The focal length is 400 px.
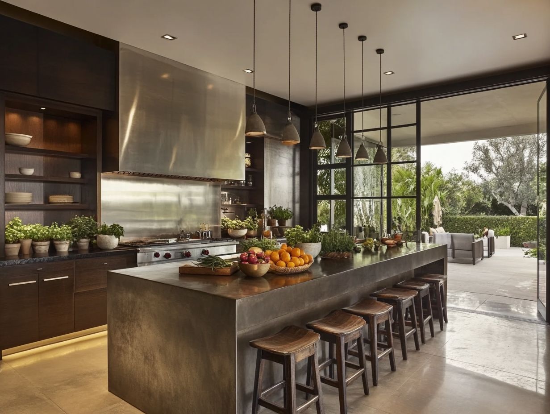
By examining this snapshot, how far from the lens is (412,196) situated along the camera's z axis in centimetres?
610

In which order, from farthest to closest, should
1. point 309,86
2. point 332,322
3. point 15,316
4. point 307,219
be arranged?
point 307,219 → point 309,86 → point 15,316 → point 332,322

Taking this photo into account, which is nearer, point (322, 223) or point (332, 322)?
point (332, 322)

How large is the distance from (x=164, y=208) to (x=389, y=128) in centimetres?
366

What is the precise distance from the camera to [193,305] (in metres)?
2.20

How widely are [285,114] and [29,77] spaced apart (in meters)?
4.05

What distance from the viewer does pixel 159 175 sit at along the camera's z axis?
519 centimetres

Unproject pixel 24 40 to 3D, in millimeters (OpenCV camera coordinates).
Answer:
(-2382, -1587, 3793)

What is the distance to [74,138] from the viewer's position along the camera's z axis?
475 centimetres

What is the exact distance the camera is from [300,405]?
227 cm

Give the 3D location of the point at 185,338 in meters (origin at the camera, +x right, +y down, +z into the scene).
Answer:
(-0.51, 0.75, 2.27)

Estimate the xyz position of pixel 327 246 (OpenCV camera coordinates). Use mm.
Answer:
(451, 346, 3453)

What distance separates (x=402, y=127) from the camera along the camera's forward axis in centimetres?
621

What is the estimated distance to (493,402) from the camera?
2750mm

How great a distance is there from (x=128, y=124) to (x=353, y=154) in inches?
149

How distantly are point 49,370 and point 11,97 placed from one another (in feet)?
8.29

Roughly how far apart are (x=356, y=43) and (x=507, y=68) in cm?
224

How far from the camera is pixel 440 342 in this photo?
401cm

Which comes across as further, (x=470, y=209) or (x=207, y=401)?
(x=470, y=209)

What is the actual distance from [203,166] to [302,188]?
7.68ft

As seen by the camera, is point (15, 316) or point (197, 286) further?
point (15, 316)

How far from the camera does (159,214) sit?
17.9 ft

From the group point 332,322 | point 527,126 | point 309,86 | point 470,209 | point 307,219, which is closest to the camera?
point 332,322
